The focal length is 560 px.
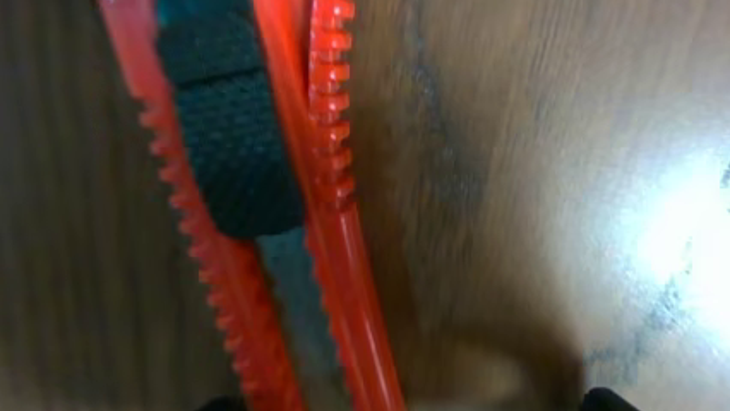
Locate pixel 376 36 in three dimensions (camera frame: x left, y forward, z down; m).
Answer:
(-0.002, 0.082, -0.024)

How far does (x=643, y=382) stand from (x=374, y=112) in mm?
66

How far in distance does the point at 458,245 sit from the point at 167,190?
0.158ft

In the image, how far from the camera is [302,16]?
78mm

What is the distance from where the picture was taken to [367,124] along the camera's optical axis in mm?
86

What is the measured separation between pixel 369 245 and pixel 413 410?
0.03 metres

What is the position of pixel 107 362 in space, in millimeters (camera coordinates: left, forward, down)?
(47, 105, 29)

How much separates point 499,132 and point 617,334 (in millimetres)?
40

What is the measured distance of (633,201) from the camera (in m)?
0.08

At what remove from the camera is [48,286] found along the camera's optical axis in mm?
102

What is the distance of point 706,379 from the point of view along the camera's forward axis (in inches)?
3.55

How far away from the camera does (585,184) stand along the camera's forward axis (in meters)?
0.08

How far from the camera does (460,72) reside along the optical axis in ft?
0.27

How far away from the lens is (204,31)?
0.07 m

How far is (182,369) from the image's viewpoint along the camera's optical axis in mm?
103

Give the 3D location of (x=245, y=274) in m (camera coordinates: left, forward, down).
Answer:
(0.018, 0.088, 0.011)
